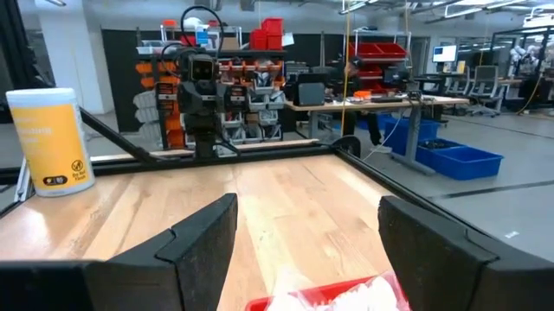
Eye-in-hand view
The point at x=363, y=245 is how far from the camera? approx. 15.7 in
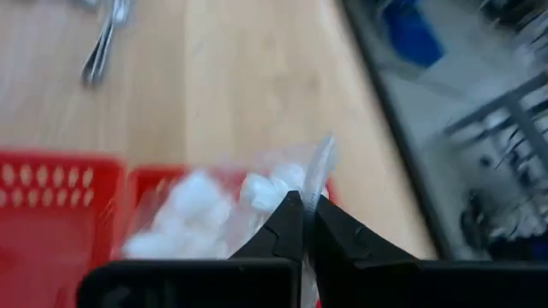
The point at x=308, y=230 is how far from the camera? approx. 3.5 in
